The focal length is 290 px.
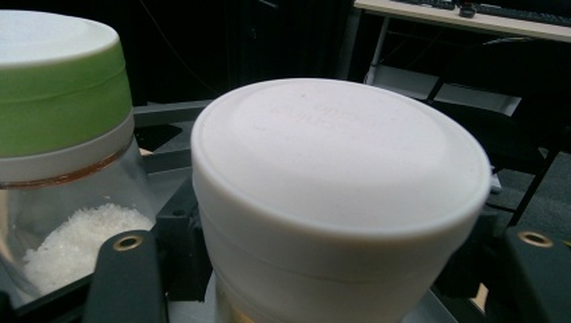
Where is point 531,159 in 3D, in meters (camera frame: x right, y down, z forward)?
(0.901, -0.006, 1.062)

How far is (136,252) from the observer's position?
2.42 inches

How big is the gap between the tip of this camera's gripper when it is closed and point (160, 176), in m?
0.15

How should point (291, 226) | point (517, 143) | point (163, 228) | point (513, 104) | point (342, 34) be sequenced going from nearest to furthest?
point (291, 226) < point (163, 228) < point (517, 143) < point (513, 104) < point (342, 34)

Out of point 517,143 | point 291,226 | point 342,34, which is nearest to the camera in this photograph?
point 291,226

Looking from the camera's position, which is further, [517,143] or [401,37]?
[401,37]

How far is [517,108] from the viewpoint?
5.141 feet

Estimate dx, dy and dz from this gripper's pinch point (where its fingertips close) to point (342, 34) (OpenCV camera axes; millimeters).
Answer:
(387, -877, 1889)

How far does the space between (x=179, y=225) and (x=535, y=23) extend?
1843mm

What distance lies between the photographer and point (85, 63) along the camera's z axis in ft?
0.25

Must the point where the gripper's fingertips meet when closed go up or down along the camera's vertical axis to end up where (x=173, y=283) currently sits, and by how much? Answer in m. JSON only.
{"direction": "down", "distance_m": 0.025}

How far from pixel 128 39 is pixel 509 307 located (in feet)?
4.93

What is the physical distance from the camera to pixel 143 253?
0.201ft

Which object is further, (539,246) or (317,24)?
(317,24)

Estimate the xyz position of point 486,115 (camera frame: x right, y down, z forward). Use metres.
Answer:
(0.905, -0.207, 1.303)

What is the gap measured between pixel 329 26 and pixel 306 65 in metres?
0.29

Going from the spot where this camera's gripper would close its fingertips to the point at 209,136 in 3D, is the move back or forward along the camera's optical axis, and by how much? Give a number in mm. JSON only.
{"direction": "back", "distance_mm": 54}

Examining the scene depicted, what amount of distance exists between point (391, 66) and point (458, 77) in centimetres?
90.7

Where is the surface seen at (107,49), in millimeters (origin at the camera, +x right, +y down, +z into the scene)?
(-49, -31, 80)

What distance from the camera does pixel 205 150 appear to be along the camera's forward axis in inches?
2.18

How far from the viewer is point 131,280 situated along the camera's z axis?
55 mm

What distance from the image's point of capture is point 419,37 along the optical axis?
172.2cm

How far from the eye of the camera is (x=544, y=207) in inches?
59.21

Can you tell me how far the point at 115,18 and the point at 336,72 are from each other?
1445 millimetres

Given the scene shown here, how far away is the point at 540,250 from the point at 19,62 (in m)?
0.12

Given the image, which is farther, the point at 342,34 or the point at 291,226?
the point at 342,34

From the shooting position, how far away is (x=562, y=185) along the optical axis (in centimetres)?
164.5
